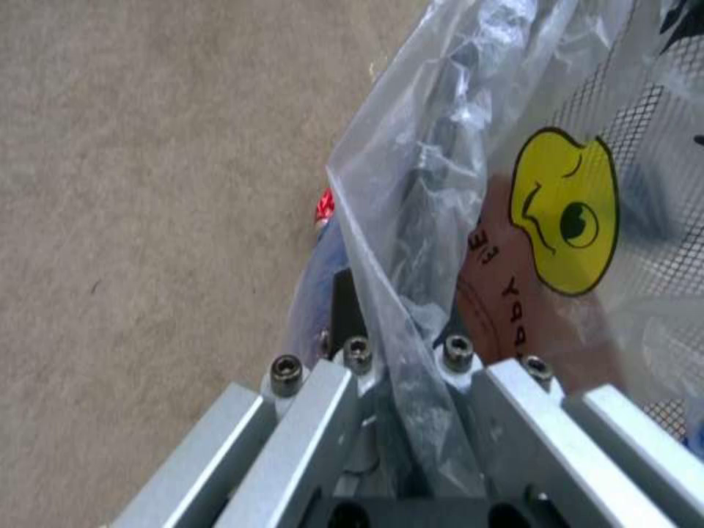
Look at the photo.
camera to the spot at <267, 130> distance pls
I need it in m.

The depth is 0.514 m.

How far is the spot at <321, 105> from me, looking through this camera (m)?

0.551 m from the camera.

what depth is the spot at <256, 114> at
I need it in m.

Its depth is about 0.519 m.

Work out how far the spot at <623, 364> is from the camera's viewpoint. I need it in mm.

It's about 192 mm away.

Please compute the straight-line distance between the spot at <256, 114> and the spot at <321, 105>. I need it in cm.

Around 10.0 cm.

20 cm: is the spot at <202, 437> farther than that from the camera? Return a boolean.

false

